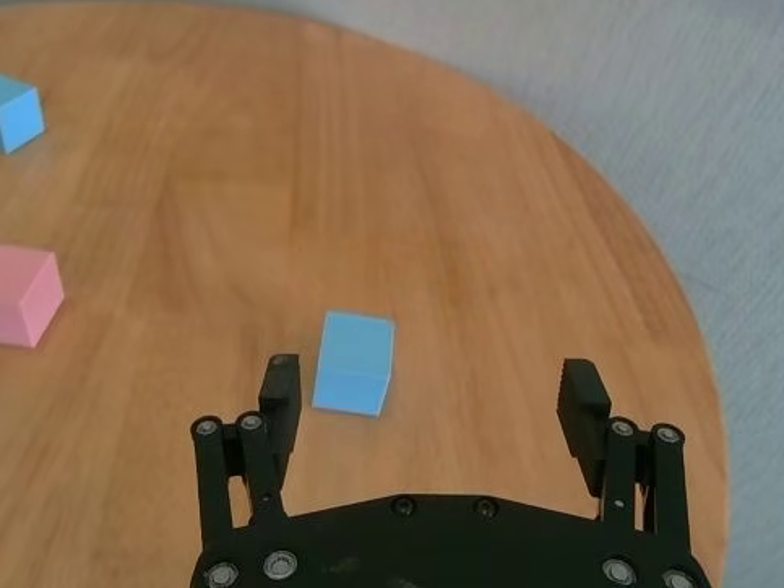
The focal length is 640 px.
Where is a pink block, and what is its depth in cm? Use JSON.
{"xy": [5, 298], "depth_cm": 25.9}
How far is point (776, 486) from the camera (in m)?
0.651
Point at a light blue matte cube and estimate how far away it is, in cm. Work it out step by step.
Position in the image: (356, 361)
Opposite edges: (348, 411), (362, 316)
Span in pixels = √((362 − 348)² + (411 − 316)²) = 96 px
True span ≈ 4.1 cm
Distance = focal length × true span / span in pixels = 640 × 4.1 / 96 = 27.3 cm
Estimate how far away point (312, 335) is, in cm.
30.7
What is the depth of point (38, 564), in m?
0.214
